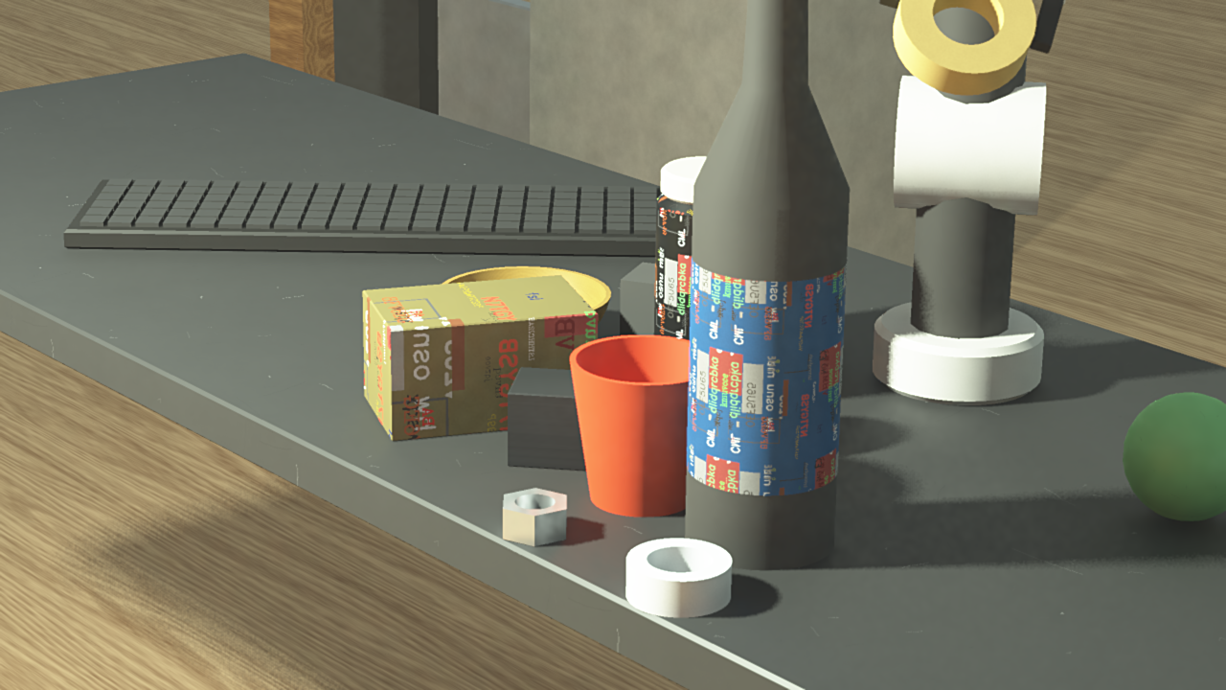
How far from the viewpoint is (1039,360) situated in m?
1.538

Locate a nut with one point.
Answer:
(534, 517)

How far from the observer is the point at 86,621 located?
288.7cm

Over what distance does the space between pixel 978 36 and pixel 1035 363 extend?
0.647 ft

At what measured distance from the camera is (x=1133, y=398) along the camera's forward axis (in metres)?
1.534

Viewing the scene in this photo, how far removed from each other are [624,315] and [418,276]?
0.686 ft

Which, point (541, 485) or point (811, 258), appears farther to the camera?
point (541, 485)

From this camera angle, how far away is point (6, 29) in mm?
5742

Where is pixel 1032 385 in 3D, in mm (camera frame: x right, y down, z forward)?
(246, 24, 1533)

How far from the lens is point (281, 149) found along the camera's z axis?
2.042 m

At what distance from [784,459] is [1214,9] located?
5092 mm

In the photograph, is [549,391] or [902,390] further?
[902,390]

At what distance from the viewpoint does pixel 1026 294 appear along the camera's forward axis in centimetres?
404.2

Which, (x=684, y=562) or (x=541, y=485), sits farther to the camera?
(x=541, y=485)

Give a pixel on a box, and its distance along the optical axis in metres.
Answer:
(465, 350), 1.447 metres

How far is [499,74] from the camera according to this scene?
180.45 inches

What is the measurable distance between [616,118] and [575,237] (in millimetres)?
2035

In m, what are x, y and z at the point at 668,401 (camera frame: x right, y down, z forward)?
(0.028, 0.028, 1.325)

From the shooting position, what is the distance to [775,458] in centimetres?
127.4
